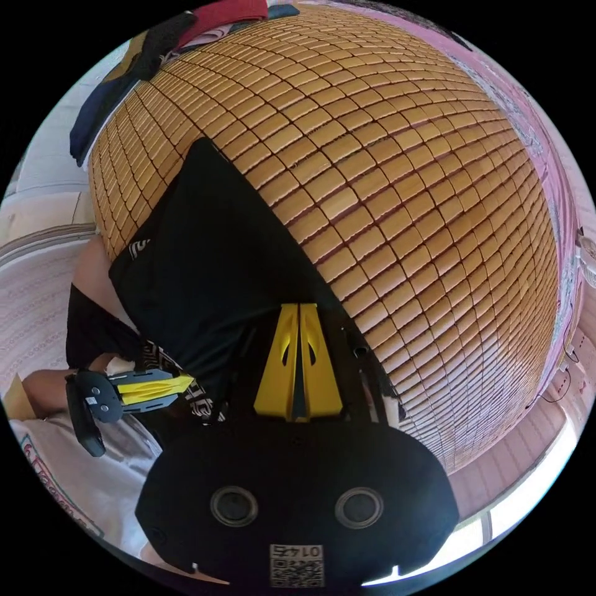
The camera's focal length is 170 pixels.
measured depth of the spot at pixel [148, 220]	15 centimetres.
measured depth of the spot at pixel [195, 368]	20 centimetres.
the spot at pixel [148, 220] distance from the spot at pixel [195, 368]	20 centimetres.
